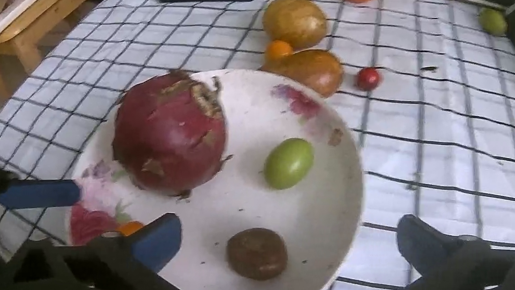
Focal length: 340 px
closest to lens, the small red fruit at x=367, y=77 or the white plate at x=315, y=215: white plate
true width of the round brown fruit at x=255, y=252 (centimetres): 3.4
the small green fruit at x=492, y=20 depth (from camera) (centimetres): 33.5
